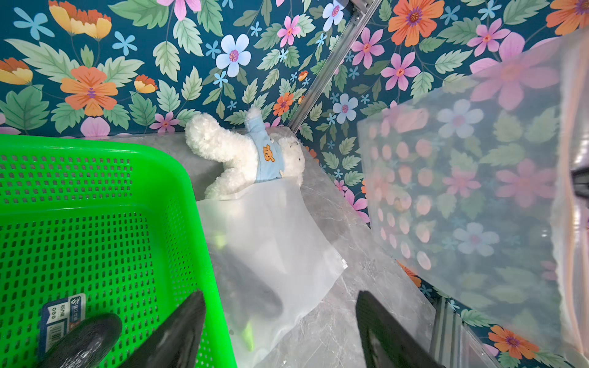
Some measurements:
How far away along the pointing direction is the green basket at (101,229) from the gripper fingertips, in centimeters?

Around 17.6 centimeters.

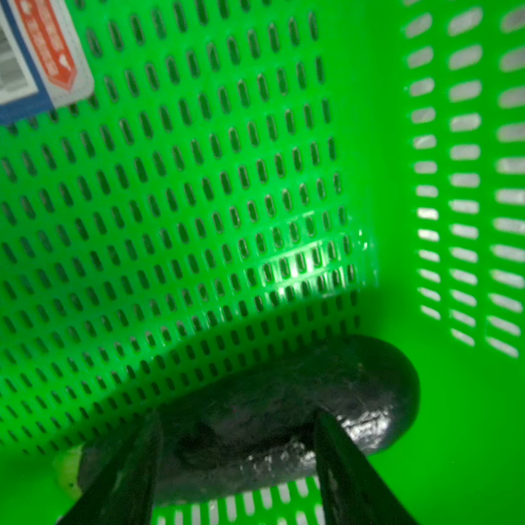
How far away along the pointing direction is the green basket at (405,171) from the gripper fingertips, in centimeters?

Around 5.2 centimeters.

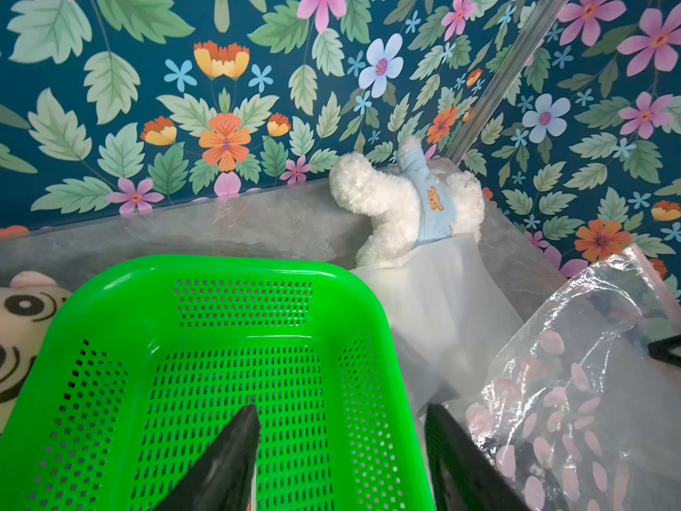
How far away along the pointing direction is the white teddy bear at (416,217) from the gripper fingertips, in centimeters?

Around 35.7 centimeters.

